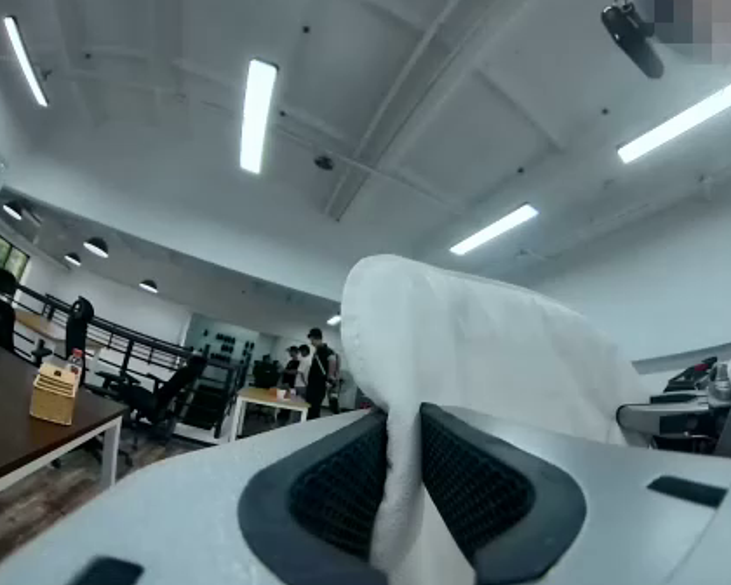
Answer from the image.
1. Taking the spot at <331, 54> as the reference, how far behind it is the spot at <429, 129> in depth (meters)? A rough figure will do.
0.5 meters behind.
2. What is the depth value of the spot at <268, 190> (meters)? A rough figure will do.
Somewhere near 3.6 meters.
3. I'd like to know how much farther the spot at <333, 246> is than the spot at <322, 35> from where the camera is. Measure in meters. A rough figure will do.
Close to 2.1 meters.
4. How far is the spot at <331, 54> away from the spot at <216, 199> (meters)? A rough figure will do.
Around 2.4 meters.
